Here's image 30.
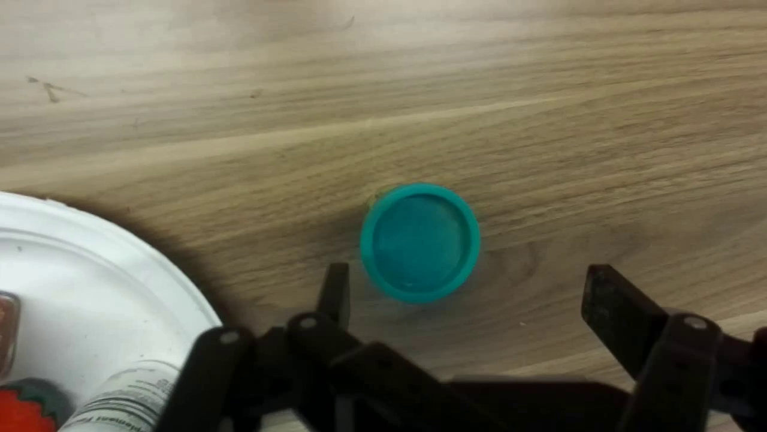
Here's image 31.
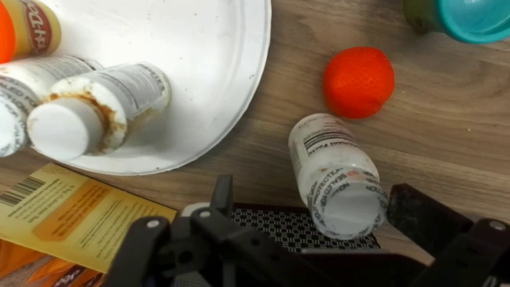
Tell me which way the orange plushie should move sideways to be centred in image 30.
right

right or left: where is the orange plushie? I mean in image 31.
right

